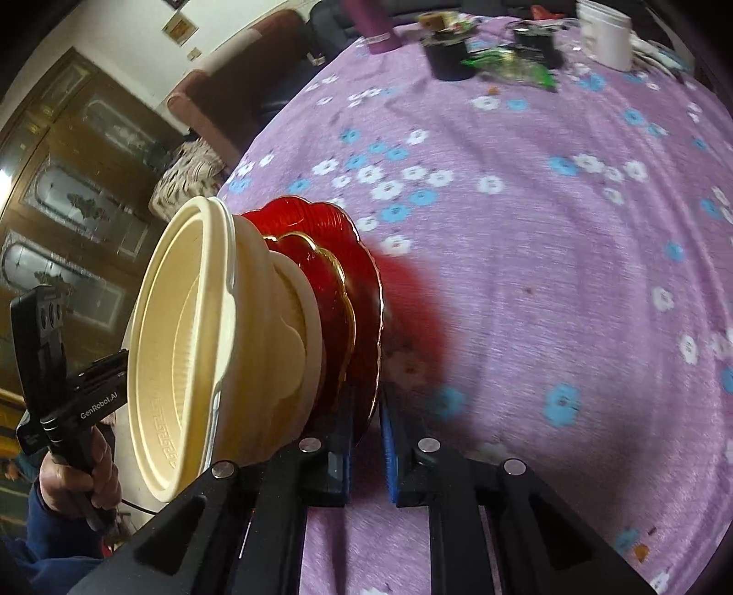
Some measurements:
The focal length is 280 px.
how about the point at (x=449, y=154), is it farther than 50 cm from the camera No
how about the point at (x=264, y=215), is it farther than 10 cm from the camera Yes
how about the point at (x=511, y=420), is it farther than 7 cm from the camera Yes
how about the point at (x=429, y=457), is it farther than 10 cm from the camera No
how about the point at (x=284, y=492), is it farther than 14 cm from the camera No
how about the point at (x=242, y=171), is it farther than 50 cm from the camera No
